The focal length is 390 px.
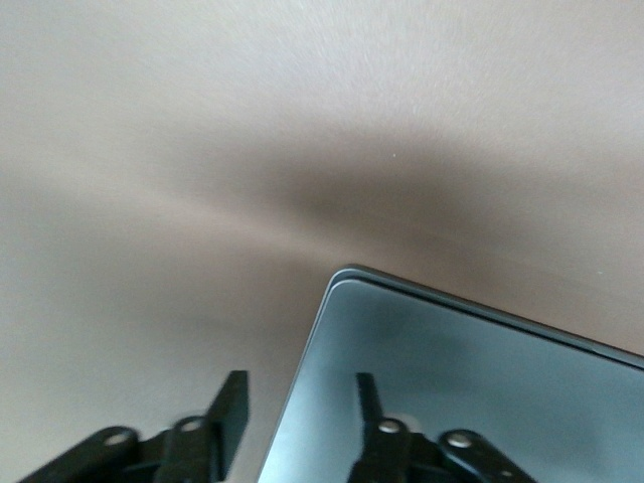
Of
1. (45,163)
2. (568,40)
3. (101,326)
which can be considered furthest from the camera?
(101,326)

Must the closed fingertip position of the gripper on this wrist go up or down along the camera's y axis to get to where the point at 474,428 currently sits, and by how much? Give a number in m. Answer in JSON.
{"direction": "down", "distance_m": 0.031}

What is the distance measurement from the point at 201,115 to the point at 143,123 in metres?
0.03

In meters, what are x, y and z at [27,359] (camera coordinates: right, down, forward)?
(-0.158, 0.060, 0.205)

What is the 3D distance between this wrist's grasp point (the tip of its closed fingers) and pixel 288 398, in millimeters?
41

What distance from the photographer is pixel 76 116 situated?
6.16 inches

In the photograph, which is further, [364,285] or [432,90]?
[364,285]

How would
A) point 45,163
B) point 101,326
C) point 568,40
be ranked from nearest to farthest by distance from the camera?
point 568,40 → point 45,163 → point 101,326

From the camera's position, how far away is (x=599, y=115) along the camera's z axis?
0.477 feet

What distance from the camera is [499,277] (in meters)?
0.17

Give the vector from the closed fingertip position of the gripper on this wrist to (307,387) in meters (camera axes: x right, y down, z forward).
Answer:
(0.001, 0.009, 0.031)

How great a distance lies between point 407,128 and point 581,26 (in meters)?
0.07

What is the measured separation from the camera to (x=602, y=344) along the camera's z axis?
181 millimetres

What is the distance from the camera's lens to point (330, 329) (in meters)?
0.18

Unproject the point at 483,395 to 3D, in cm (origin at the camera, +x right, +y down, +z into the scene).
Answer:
(7.8, 7.4, 19.1)

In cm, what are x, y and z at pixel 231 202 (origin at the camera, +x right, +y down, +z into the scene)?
(-4.0, -1.8, 16.6)

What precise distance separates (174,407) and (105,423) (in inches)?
1.78

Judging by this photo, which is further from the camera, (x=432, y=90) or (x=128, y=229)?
(x=128, y=229)

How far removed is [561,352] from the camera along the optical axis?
180mm

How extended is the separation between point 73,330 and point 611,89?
0.26 m

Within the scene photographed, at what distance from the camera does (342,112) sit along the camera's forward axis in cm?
15.0

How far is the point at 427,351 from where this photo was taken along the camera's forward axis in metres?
0.18

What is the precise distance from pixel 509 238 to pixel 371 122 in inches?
3.02

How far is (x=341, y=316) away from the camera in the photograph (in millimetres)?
180

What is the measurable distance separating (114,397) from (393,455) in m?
0.18

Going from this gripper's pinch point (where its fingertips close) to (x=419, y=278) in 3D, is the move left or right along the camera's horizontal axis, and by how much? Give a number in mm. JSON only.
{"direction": "right", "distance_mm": 52}
